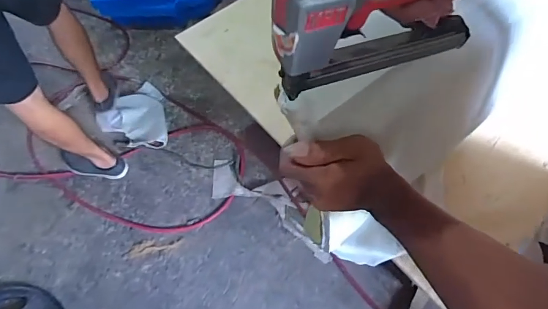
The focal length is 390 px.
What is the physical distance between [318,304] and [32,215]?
1.052 metres

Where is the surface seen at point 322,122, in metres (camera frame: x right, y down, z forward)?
(0.051, -0.033, 0.399)

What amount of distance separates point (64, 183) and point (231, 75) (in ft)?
2.924

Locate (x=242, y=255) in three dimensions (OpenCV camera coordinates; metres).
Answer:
(-0.105, 0.338, 1.321)

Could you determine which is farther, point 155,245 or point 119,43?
point 119,43

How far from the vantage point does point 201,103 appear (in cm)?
167.2

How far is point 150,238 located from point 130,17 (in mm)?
1156

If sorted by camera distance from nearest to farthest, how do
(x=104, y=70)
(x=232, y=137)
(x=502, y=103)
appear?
(x=502, y=103) → (x=232, y=137) → (x=104, y=70)

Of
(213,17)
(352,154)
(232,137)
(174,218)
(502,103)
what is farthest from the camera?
(232,137)

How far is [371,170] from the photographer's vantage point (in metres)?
0.393

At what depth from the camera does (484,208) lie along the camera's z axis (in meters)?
0.772

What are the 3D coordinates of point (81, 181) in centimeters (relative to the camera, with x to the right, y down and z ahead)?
(-72.2, 9.9, 151.1)

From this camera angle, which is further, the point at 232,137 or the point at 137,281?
the point at 232,137

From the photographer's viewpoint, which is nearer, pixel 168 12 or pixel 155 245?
pixel 155 245

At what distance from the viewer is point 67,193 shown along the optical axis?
1491mm

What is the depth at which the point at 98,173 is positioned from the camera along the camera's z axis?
59.53 inches

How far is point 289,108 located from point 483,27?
0.874 ft

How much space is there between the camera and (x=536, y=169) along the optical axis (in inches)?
31.44

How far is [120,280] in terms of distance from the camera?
4.271 ft

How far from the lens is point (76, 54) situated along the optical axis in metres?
1.463

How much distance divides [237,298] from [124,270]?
1.284 ft

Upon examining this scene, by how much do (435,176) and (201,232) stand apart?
0.866m

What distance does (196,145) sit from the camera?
61.60 inches
